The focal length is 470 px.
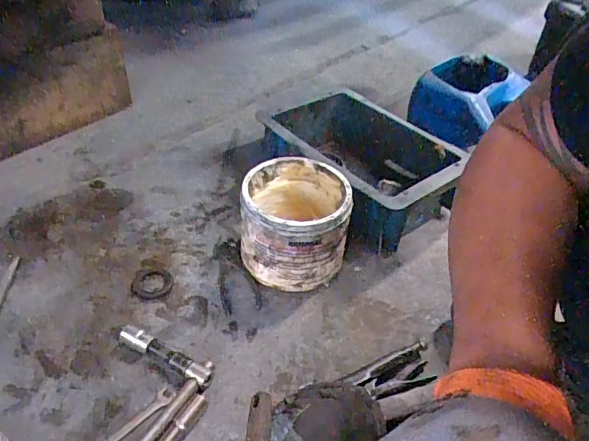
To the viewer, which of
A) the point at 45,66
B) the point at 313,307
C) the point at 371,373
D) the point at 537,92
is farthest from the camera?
the point at 45,66

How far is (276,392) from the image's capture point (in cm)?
55.7

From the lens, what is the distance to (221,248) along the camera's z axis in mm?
738

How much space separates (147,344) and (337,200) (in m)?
0.34

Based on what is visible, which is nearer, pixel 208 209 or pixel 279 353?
pixel 279 353

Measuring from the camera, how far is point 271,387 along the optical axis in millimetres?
561

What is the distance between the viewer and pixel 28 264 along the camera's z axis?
0.69 m

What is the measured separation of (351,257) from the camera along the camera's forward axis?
700 millimetres

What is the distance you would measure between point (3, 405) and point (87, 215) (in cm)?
33.3

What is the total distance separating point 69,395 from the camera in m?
0.56

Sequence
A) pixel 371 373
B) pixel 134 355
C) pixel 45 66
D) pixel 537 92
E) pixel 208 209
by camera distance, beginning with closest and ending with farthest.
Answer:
pixel 537 92
pixel 371 373
pixel 134 355
pixel 208 209
pixel 45 66

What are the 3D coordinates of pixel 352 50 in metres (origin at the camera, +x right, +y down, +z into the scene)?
(0.169, -0.502, 1.399)

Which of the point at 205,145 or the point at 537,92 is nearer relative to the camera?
the point at 537,92

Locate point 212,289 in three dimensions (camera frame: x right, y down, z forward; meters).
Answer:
(-0.118, 0.099, 0.682)

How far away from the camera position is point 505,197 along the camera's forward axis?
35.7 cm

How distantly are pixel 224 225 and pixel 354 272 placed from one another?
0.765 ft

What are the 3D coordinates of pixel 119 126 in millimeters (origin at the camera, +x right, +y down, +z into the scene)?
(-436, -234, 1179)

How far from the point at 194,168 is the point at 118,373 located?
0.44 meters

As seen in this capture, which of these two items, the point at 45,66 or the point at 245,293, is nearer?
the point at 245,293

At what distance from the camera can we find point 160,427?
0.52 meters

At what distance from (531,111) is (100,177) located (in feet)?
2.47

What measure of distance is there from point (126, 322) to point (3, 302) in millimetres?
169

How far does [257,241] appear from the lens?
641mm
